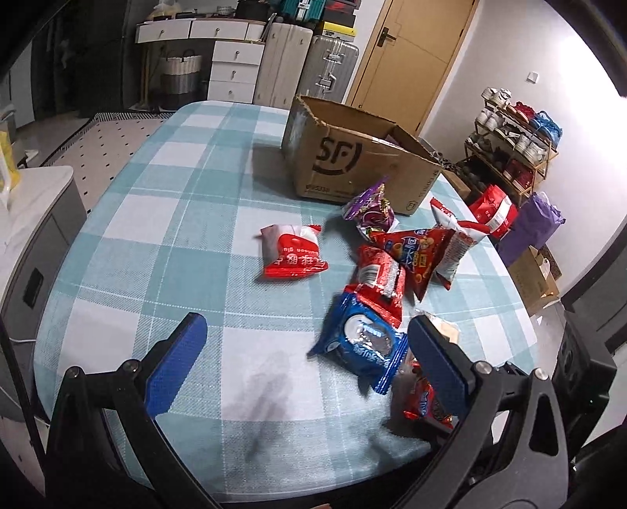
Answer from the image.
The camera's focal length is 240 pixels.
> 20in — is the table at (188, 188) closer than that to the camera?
yes
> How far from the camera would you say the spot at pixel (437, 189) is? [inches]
22.4in
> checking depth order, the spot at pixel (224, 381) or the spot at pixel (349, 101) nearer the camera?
the spot at pixel (224, 381)
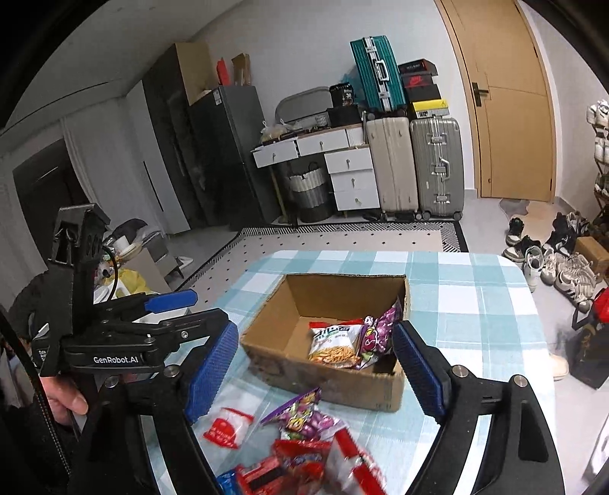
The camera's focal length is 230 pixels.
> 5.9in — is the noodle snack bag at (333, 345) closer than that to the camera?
no
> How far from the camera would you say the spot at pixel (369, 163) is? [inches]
65.3in
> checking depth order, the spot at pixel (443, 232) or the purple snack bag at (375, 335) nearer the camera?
the purple snack bag at (375, 335)
